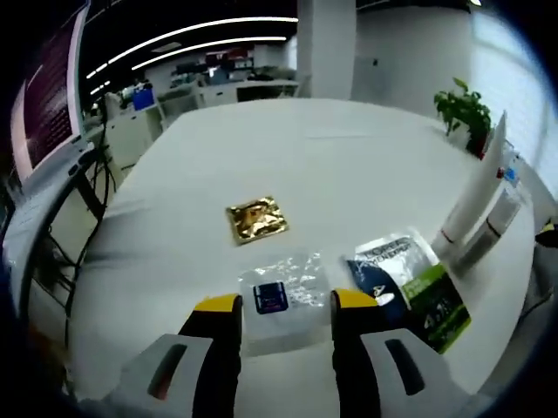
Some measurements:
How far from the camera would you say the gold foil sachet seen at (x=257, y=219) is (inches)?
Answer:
The depth is 8.8 inches.
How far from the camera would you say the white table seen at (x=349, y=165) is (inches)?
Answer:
The depth is 12.7 inches.
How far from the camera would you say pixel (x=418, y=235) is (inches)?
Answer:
The depth is 7.5 inches.
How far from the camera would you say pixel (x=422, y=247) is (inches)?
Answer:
The depth is 6.9 inches.
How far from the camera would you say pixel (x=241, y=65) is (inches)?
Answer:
The depth is 154.8 inches.
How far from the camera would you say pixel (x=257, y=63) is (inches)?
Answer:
The depth is 156.8 inches.
